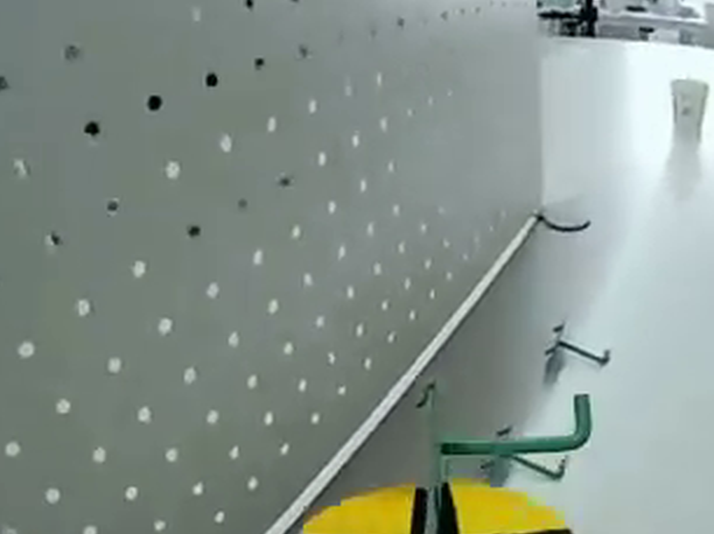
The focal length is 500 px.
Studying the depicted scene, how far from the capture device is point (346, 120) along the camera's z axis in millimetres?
236

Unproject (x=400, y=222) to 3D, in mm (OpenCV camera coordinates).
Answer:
(26, -26, 293)

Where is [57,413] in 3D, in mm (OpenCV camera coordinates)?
(-108, 51, 146)

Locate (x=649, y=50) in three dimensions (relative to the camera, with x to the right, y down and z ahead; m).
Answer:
(0.999, -0.763, 1.377)

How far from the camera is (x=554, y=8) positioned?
1.837m

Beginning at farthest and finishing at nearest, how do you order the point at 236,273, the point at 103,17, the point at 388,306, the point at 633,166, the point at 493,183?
1. the point at 633,166
2. the point at 493,183
3. the point at 388,306
4. the point at 236,273
5. the point at 103,17

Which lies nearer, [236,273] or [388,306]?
[236,273]

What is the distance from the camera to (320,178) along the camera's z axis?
0.762 feet

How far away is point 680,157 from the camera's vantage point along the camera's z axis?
22.97 inches

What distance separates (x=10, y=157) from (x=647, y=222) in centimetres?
53.6

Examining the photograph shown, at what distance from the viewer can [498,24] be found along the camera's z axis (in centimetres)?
34.4

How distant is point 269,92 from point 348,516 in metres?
0.164

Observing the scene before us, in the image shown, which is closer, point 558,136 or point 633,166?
point 633,166

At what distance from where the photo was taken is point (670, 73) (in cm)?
104.0

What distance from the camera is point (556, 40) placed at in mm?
1627

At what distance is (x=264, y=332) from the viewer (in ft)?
0.734

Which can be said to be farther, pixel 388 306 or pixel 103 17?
pixel 388 306

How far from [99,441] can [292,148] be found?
14.7 cm

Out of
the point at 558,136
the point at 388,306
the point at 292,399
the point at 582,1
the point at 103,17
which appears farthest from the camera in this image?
the point at 582,1

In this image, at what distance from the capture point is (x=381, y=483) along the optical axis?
0.899 feet

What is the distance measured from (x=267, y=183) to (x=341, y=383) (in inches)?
5.09

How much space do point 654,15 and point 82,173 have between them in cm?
371.7

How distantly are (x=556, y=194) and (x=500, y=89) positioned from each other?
221mm
